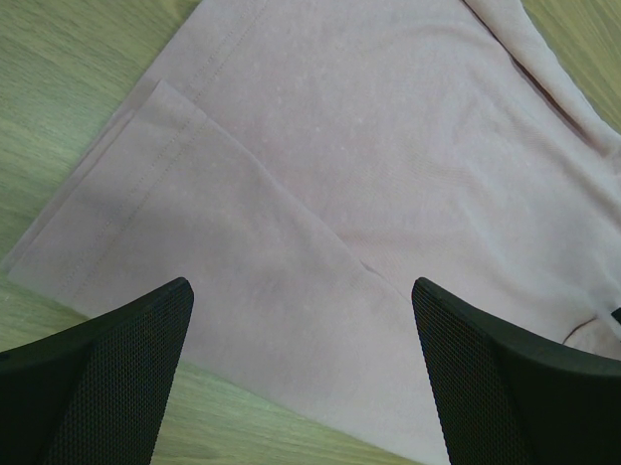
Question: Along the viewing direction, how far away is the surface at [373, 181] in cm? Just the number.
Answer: 25.5

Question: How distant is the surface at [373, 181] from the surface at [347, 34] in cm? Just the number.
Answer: 9.1

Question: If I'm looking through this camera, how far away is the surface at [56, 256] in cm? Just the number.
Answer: 18.0

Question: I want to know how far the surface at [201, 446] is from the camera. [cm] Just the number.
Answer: 21.8

